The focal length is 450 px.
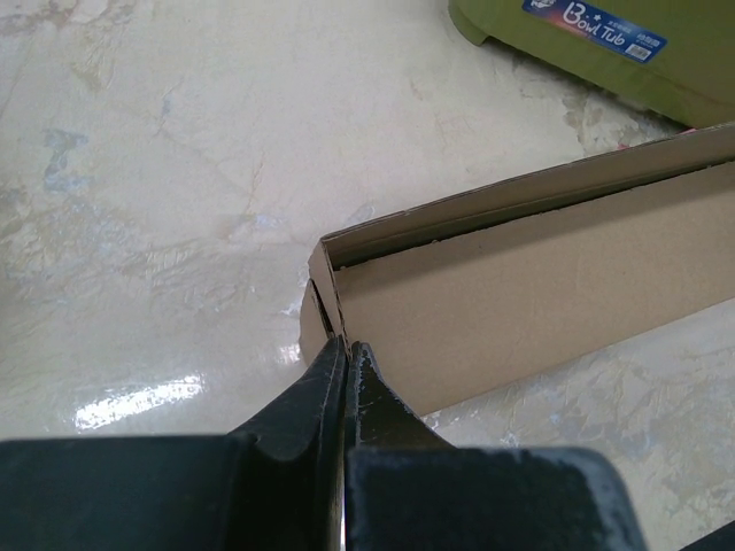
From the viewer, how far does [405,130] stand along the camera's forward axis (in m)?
0.405

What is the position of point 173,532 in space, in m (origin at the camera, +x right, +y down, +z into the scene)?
(-0.013, 0.017, 0.030)

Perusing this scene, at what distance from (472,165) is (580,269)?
235 mm

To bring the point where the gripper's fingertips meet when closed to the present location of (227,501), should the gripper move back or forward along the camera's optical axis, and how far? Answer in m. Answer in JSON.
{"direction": "back", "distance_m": 0.113}

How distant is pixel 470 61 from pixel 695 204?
11.59 inches

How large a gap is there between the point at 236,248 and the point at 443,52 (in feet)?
0.919

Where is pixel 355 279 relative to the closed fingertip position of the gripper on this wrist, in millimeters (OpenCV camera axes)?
(0, -24, 41)

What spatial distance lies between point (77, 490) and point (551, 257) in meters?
0.191

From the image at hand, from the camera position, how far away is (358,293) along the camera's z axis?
7.35 inches

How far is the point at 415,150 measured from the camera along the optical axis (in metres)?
0.400

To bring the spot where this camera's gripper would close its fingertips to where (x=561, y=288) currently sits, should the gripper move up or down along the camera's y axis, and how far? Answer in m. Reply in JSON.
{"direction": "up", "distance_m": 0.020}

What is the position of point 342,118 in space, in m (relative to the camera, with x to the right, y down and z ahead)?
(-0.028, -0.143, 0.398)

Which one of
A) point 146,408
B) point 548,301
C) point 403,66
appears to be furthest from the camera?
point 403,66

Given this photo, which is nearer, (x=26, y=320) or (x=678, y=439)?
(x=26, y=320)

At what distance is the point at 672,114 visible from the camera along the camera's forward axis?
425 mm

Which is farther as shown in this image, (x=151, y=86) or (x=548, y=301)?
(x=151, y=86)

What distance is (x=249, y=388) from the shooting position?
323 millimetres

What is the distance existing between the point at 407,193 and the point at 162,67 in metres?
0.239

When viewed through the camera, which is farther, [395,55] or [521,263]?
[395,55]

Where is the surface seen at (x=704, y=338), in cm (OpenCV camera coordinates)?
(29.4, 5.2, 39.5)

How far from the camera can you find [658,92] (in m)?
0.408

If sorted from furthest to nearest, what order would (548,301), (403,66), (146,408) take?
(403,66) → (146,408) → (548,301)

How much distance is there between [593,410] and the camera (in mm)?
359

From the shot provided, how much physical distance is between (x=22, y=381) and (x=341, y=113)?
319 millimetres

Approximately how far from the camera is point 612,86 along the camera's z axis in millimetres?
422

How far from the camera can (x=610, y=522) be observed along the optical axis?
0.100 feet

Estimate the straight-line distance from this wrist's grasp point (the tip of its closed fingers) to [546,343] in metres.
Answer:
0.086
